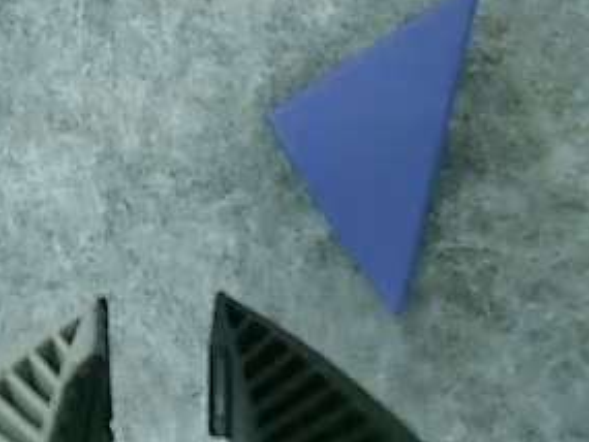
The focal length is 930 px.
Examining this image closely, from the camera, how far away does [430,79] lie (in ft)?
0.586

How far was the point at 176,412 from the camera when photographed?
7.33 inches

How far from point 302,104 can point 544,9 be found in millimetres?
54

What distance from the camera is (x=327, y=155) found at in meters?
0.180

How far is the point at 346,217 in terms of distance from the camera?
0.592 ft

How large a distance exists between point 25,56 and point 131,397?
2.84 inches

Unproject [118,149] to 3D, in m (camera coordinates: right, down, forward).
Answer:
(-0.035, -0.014, 0.186)

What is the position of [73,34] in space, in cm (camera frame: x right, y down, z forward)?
(-4.5, -3.8, 18.5)

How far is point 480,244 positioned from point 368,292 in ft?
0.079

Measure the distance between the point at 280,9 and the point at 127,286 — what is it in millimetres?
64

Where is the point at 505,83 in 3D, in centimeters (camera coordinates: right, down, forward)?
(4.2, -2.7, 19.1)

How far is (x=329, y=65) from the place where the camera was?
189 mm

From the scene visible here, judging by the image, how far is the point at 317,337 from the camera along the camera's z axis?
18.8cm

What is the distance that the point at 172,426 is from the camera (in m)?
0.186

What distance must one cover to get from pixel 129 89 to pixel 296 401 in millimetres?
96

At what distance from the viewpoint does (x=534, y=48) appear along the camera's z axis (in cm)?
19.2

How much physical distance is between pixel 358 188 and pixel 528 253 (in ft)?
0.124

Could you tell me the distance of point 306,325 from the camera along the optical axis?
0.617ft
